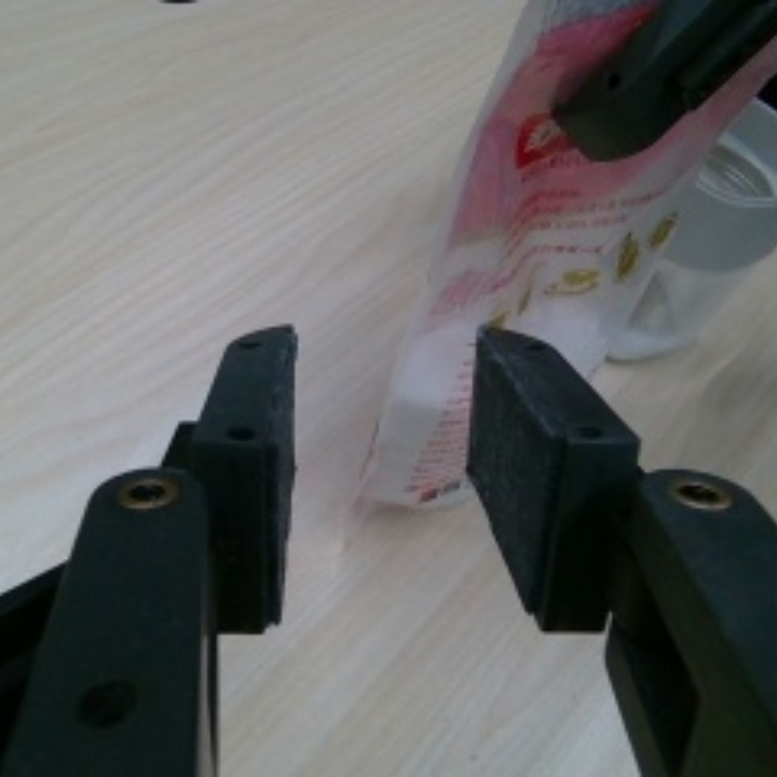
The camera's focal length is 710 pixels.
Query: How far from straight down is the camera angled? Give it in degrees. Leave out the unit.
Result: 37
